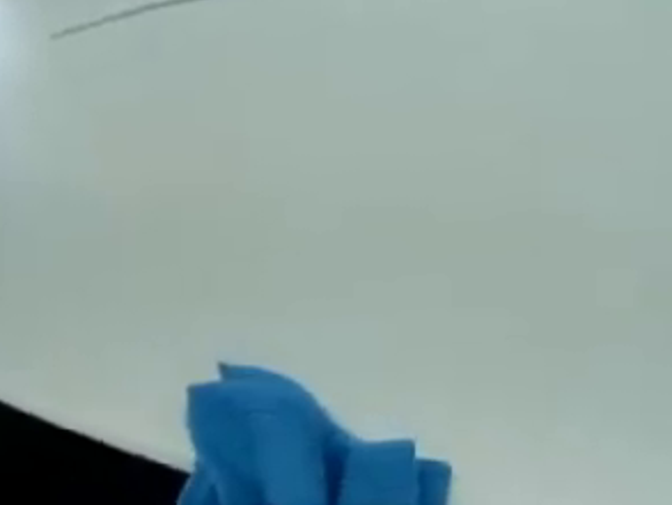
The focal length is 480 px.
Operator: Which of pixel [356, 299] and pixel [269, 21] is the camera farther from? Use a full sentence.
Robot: Of pixel [356, 299] and pixel [269, 21], the one with the larger depth is pixel [269, 21].
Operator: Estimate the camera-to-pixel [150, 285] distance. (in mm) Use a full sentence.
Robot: The camera is separated from pixel [150, 285] by 183 millimeters.
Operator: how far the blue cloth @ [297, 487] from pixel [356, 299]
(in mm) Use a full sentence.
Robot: A string stretched from the blue cloth @ [297, 487] to pixel [356, 299] would measure 73 millimeters.
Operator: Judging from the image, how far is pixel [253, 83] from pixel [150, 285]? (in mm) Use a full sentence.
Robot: In the real scene, pixel [253, 83] and pixel [150, 285] are separated by 125 millimeters, point to point.
